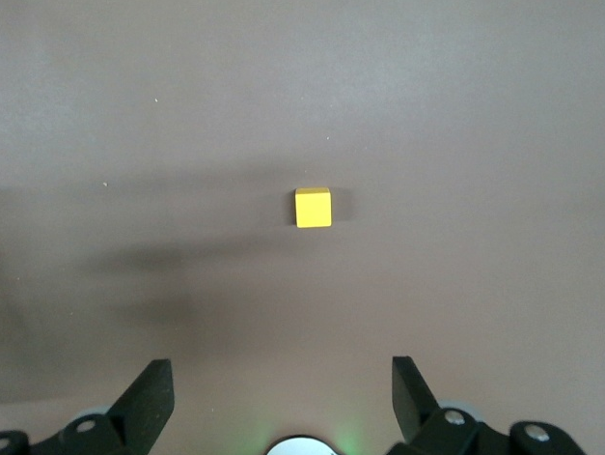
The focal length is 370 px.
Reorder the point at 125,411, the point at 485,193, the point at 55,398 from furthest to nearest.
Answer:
the point at 55,398, the point at 485,193, the point at 125,411

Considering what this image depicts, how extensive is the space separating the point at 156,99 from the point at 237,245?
0.813ft

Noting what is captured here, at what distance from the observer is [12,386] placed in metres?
0.69

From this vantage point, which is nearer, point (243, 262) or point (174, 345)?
point (243, 262)

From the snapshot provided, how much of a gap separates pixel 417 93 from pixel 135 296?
1.812 feet

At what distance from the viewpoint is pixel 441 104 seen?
53.9 cm

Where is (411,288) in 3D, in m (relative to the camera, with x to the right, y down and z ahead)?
(0.182, 0.102, 0.621)

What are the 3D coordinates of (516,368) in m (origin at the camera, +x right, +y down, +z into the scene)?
(0.386, 0.254, 0.662)

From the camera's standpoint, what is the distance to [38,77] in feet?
1.75

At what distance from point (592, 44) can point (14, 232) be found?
0.91 metres

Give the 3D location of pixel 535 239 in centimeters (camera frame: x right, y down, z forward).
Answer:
(37.6, 1.9, 59.4)

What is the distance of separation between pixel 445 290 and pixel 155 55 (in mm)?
574

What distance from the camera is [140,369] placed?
2.203 ft

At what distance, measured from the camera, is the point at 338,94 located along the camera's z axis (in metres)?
0.54

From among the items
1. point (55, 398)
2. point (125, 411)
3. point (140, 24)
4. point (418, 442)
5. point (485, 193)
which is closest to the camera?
point (418, 442)

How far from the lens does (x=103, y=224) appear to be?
1.956 feet

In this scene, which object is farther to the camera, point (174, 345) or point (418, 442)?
point (174, 345)

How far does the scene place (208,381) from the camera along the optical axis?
67.8 cm

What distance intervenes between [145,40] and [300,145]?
0.854 ft

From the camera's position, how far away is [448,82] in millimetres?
529

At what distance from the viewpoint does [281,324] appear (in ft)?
2.11

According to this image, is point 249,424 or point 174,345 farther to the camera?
point 249,424

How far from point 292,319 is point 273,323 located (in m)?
0.03
